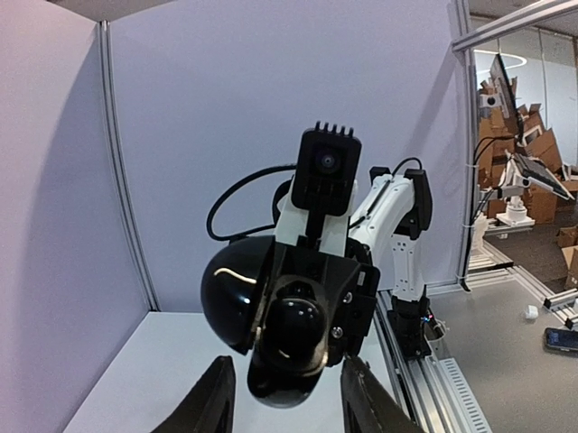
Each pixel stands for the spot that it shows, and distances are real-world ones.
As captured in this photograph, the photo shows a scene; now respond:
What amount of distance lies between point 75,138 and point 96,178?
133mm

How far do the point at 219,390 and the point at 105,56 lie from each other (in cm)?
98.9

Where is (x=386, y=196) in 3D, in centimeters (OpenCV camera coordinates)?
(14.3, -2.3, 42.2)

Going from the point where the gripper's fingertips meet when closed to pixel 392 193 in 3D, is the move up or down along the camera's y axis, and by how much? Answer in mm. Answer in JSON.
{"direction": "up", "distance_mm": 80}

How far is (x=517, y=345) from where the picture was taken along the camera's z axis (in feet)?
1.834

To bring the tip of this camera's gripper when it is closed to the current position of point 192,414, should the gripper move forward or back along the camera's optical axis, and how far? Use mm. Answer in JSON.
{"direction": "back", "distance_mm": 32}

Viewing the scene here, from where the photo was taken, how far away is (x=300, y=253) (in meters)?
0.185

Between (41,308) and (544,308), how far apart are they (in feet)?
4.208

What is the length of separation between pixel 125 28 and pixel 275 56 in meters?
0.478

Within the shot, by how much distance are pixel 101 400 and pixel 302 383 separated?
751 mm

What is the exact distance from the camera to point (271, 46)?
727mm

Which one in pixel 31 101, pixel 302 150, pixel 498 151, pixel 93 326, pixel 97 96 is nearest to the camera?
pixel 302 150

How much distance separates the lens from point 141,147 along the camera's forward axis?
2.709 ft

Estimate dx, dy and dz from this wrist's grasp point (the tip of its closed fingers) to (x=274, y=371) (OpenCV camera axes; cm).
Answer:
(-0.3, -1.3, -2.3)

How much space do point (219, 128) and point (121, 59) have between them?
0.392 m

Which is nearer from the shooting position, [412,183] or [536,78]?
[412,183]

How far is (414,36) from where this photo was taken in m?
0.689

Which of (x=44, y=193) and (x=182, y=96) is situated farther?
(x=182, y=96)

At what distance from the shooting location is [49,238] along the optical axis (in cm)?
54.3

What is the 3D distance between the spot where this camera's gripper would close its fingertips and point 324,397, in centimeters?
57.0

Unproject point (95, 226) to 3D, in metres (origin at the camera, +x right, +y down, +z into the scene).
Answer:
(-0.519, 0.040, 0.726)

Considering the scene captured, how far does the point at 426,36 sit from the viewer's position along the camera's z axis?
685 mm

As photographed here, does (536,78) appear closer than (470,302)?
No

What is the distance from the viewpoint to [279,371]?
70mm

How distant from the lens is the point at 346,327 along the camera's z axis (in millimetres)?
181

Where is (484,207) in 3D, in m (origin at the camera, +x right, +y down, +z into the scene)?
(0.596, -0.016, 0.796)

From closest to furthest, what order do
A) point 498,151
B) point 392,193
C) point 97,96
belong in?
point 392,193
point 97,96
point 498,151
